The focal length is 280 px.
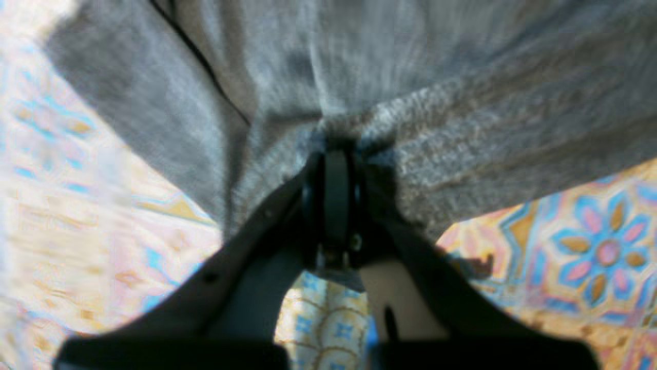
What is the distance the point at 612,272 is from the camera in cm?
16.3

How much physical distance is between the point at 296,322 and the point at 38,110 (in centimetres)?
23.1

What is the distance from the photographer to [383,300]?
0.270ft

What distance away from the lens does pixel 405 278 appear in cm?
6.6

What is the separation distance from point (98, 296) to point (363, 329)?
0.638 ft

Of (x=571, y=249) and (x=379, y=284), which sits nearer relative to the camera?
(x=379, y=284)

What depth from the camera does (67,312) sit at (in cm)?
20.7

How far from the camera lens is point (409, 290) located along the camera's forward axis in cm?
6.5

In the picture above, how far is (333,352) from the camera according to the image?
18.9cm

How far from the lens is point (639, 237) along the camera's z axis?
0.159 m

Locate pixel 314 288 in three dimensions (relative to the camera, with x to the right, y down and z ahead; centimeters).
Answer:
(-1.3, 6.6, 18.5)

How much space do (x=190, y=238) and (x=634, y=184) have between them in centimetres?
27.5

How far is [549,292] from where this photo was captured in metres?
0.169

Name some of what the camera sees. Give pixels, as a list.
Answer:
- t-shirt (329, 77)

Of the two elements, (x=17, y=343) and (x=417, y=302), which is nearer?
(x=417, y=302)

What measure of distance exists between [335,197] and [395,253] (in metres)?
0.031

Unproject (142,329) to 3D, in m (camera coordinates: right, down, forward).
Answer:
(-0.035, 0.026, 0.051)

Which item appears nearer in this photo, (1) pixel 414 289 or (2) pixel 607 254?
(1) pixel 414 289
